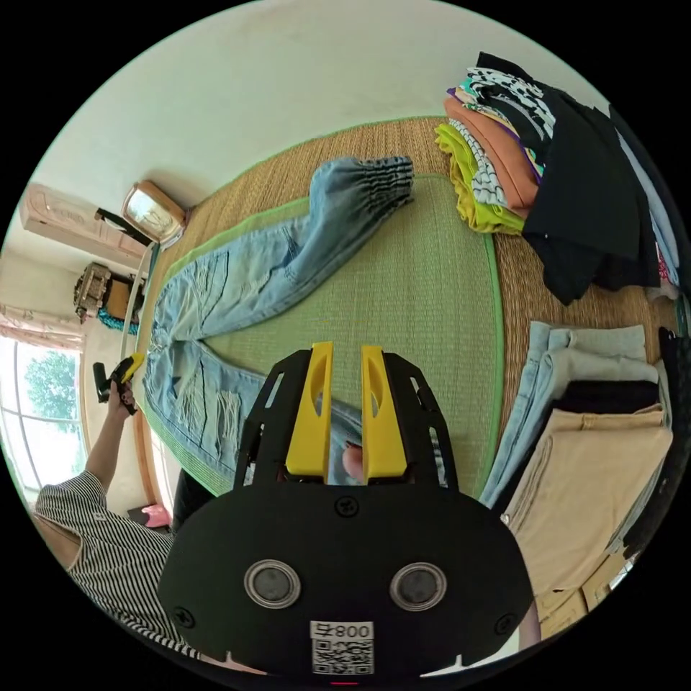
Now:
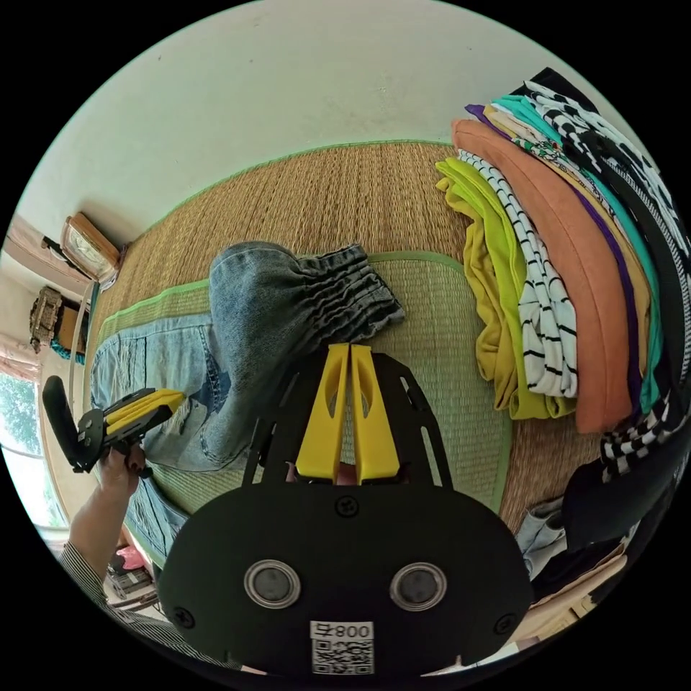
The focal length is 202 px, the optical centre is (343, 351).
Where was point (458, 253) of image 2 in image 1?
[447, 172]
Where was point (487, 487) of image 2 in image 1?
[487, 292]
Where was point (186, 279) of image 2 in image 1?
[266, 208]
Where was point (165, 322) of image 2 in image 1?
[250, 234]
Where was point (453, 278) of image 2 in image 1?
[443, 183]
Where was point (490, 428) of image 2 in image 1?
[478, 252]
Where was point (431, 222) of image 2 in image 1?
[431, 160]
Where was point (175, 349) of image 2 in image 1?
[259, 247]
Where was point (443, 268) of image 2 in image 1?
[437, 179]
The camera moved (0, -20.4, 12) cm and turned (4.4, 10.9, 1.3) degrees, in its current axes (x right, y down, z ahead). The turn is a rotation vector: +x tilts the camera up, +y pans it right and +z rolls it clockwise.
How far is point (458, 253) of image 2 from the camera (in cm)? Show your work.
Same point in image 1: (447, 172)
Lens distortion: too large to triangulate
Depth by eye ≈ 19.6 cm
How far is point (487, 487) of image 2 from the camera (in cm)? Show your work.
Same point in image 1: (487, 292)
Lens distortion: too large to triangulate
Depth by eye ≈ 14.8 cm
